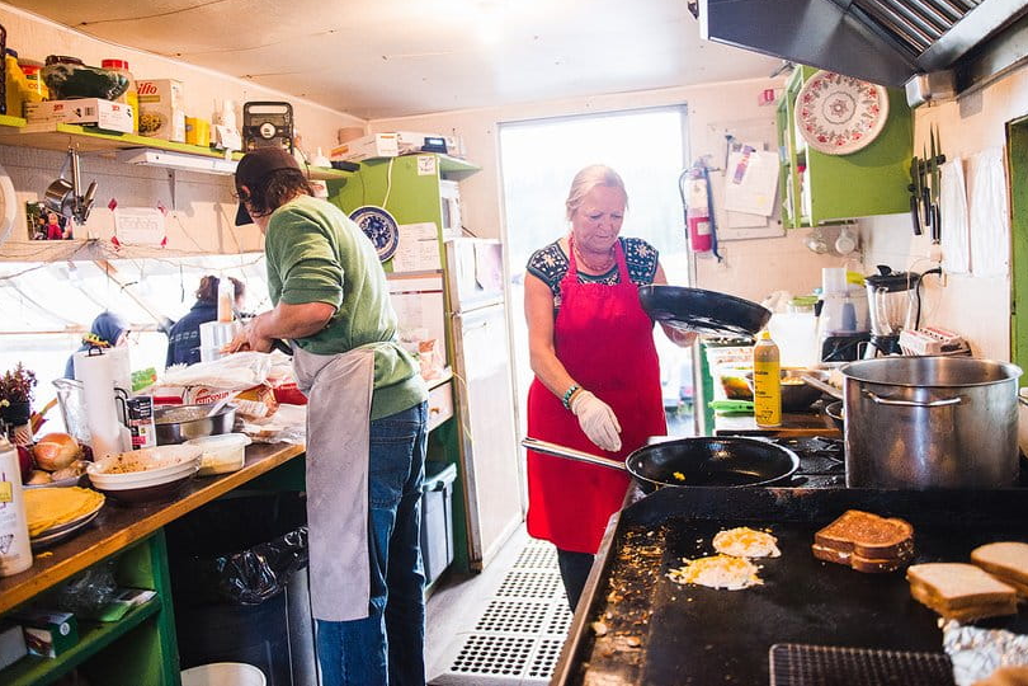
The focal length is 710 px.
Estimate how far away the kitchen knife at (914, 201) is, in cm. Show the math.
Opposite edges: (913, 157), (915, 235)
Actual span parallel to the image plane ≈ 27.9 cm
Apparent span = √((915 - 913)² + (235 - 157)²) = 78 px
Depth = focal length × actual span / apparent span = 710 × 27.9 / 78 = 254.0 cm
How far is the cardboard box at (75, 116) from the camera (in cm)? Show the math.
Opposite edges: (27, 108), (136, 119)
Actual span parallel to the image plane ≈ 33.6 cm
Apparent span = √((136 - 27)² + (119 - 108)²) = 110 px
Depth = focal length × actual span / apparent span = 710 × 33.6 / 110 = 216.9 cm
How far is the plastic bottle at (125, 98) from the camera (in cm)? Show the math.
Opposite edges: (104, 59), (137, 132)
Actual span parallel to the image plane ≈ 27.5 cm
Apparent span = √((137 - 104)² + (132 - 59)²) = 80 px
Depth = focal length × actual span / apparent span = 710 × 27.5 / 80 = 244.1 cm
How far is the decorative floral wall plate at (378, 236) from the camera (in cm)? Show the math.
Opposite edges: (359, 207), (394, 255)
Actual span parallel to the image plane ≈ 31.8 cm
Apparent span = √((394 - 359)² + (255 - 207)²) = 59 px
Depth = focal length × actual span / apparent span = 710 × 31.8 / 59 = 382.7 cm
